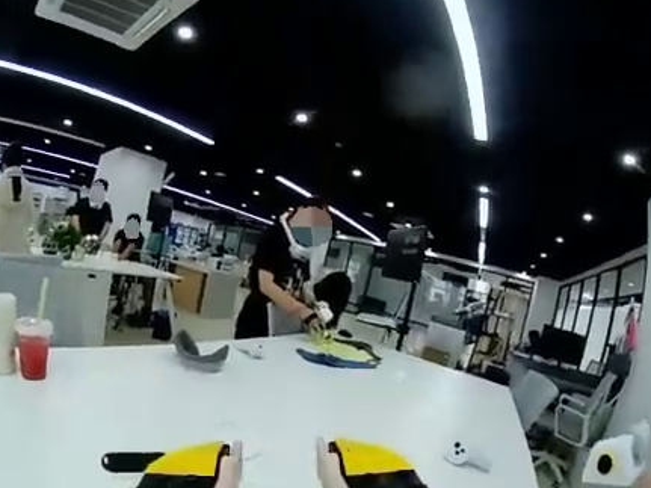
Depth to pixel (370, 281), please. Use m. ~6.131 meters.
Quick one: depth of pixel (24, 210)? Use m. ~1.311 meters.
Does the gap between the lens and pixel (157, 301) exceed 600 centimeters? No.
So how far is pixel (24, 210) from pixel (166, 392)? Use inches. ~68.2 inches.
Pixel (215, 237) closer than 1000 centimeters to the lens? Yes.
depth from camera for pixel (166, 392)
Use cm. ~61.1 centimeters.
